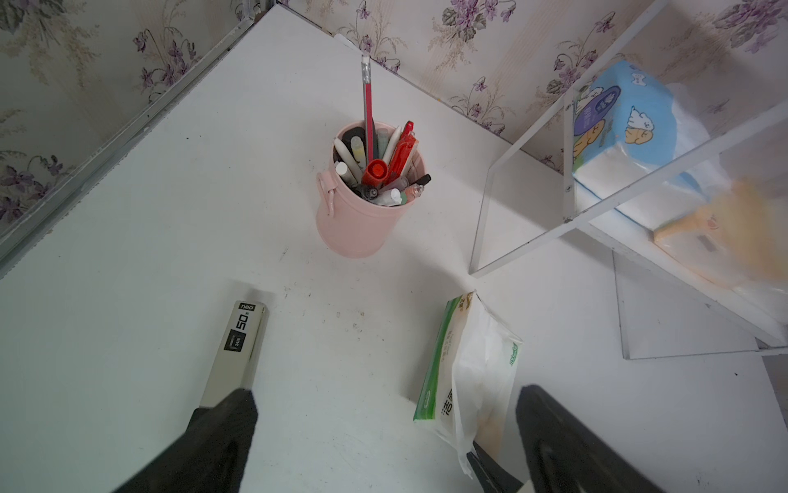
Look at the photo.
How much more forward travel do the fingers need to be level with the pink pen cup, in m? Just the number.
0.181
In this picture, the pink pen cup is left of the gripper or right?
left
